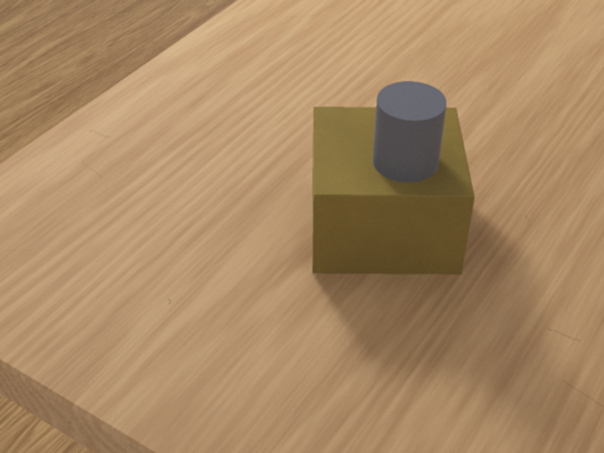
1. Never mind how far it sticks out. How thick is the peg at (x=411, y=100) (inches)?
approximately 1.2 inches
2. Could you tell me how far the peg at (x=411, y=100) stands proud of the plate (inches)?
approximately 1.4 inches
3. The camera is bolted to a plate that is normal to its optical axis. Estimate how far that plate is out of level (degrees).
approximately 48 deg
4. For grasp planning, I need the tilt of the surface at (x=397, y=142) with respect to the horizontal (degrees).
approximately 90 deg
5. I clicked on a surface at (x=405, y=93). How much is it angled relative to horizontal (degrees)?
approximately 0 deg
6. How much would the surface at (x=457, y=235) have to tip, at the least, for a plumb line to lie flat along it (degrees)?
approximately 0 deg
